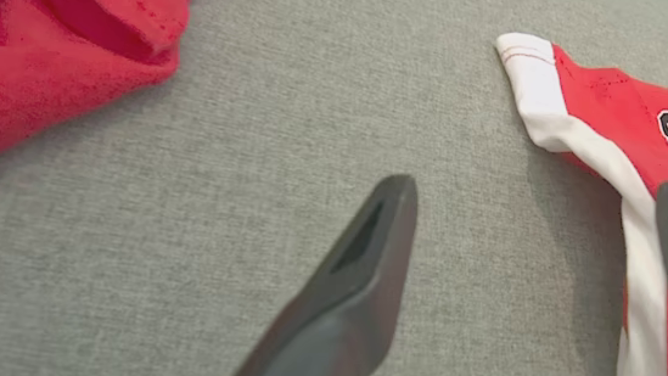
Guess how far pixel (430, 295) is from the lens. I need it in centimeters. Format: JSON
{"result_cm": 18.5}
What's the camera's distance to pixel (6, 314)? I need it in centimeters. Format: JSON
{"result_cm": 16.3}
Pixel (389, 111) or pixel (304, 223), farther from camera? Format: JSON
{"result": "pixel (389, 111)"}
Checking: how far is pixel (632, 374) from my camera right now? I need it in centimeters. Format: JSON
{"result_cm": 16.0}
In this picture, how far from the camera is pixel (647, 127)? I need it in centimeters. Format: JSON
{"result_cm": 23.5}
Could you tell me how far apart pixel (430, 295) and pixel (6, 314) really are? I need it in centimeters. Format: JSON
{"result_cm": 10.6}
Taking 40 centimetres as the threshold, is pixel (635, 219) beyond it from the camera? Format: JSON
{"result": false}
